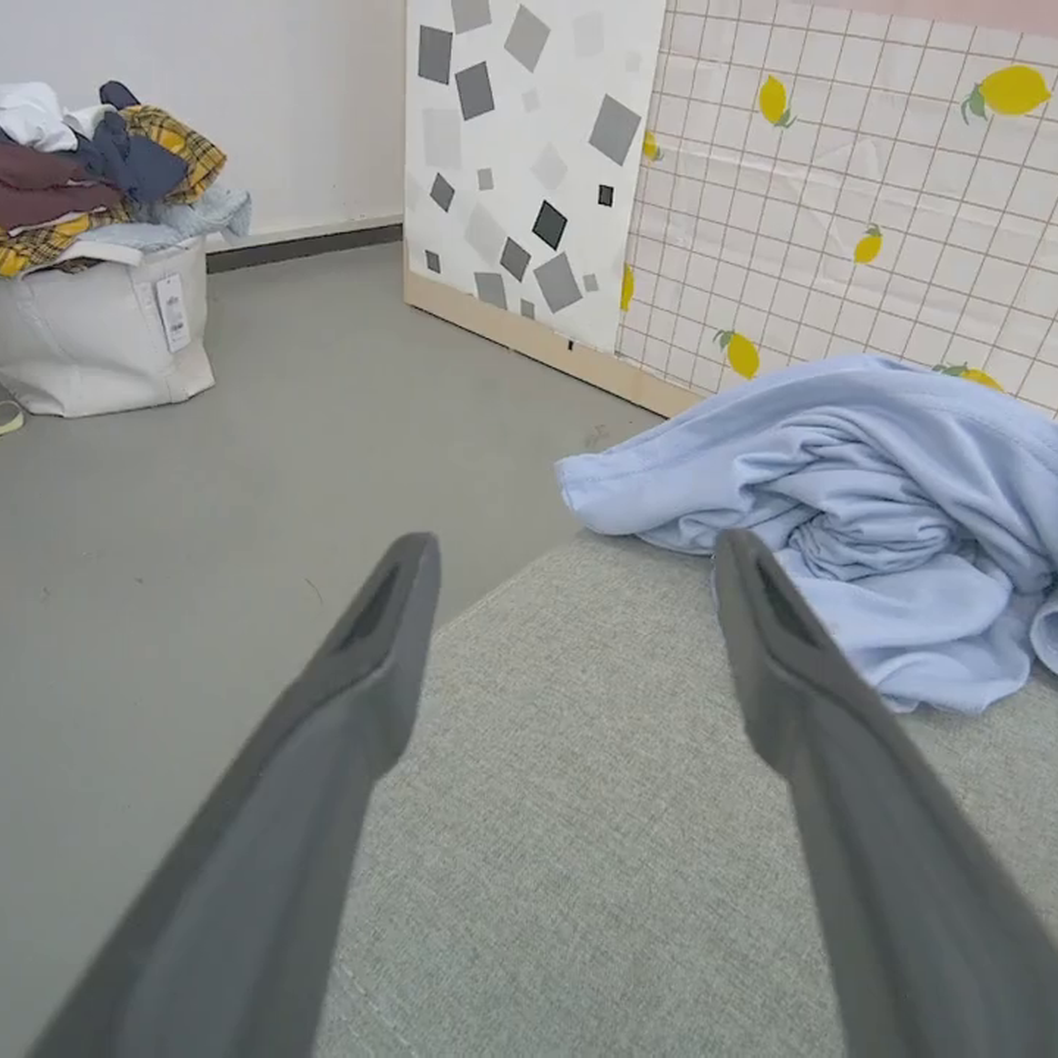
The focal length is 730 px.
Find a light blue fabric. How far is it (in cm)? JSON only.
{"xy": [958, 531], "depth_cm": 30.2}
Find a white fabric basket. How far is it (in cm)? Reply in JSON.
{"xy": [63, 328], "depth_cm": 103.8}
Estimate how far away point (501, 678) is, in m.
0.296
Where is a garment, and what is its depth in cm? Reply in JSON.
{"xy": [31, 185], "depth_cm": 92.0}
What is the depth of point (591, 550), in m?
0.365
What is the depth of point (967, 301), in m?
0.911
